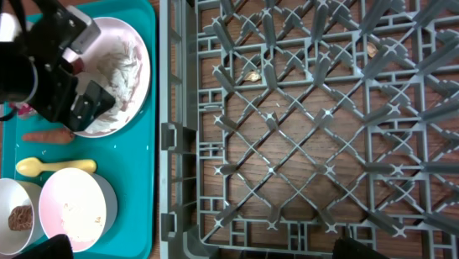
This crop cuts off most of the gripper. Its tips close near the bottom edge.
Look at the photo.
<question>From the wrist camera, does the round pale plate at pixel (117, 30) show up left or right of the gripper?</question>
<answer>left</answer>
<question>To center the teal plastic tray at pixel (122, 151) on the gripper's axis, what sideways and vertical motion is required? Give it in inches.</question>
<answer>4.8 inches to the left, 4.1 inches down</answer>
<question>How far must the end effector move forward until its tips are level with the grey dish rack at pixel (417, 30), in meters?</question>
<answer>0.253 meters</answer>
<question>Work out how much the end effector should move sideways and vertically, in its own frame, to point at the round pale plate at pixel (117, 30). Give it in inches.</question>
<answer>5.1 inches to the left, 2.6 inches up</answer>
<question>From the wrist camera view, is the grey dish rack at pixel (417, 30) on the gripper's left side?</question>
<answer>no</answer>
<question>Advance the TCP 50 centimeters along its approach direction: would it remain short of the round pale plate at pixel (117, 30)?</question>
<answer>no</answer>
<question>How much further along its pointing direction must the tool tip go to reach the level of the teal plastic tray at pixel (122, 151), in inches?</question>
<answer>12.0 inches</answer>
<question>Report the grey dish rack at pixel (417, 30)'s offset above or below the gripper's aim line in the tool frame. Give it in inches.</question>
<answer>2.7 inches up</answer>
